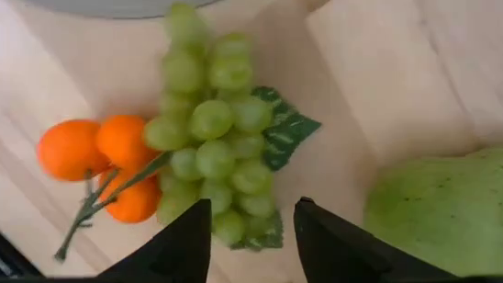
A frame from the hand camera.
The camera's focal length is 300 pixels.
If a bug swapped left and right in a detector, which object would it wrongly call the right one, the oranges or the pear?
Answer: the oranges
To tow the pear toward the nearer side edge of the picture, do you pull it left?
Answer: no
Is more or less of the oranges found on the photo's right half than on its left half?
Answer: less
